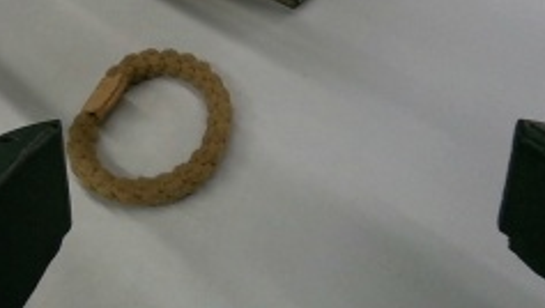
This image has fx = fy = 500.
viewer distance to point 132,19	0.190 metres
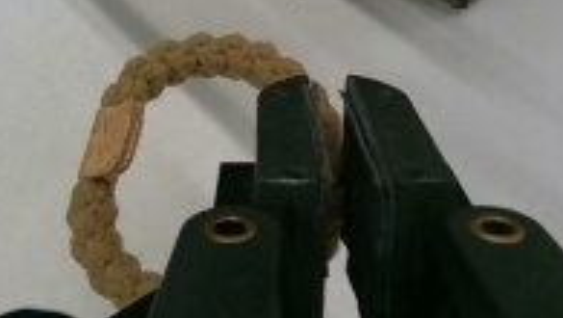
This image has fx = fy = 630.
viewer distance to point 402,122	0.090 metres
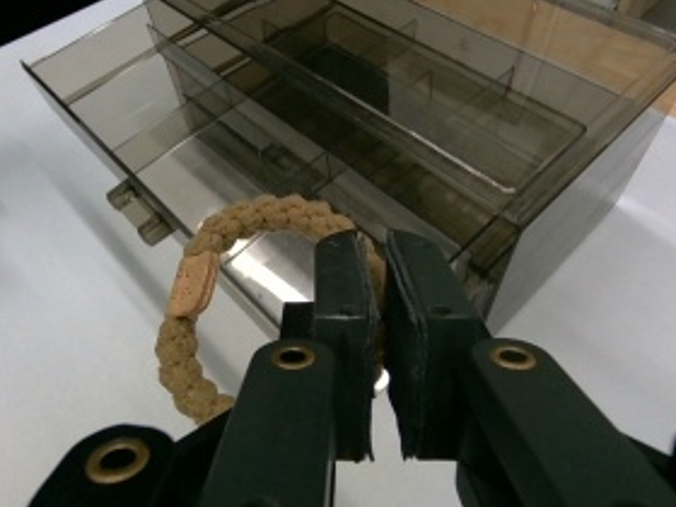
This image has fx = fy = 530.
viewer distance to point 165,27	0.276 metres
